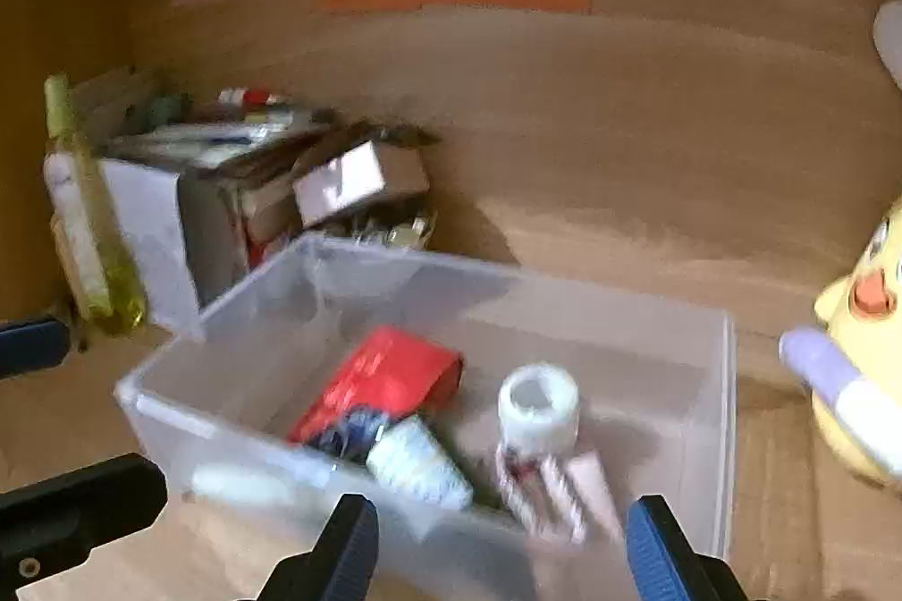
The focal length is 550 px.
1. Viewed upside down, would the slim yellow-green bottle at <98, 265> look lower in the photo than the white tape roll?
yes
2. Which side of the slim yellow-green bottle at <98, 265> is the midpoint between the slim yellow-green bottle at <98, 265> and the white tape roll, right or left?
right
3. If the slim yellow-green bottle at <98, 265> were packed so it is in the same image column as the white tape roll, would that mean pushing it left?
no
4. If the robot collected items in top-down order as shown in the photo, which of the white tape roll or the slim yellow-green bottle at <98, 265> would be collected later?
the white tape roll
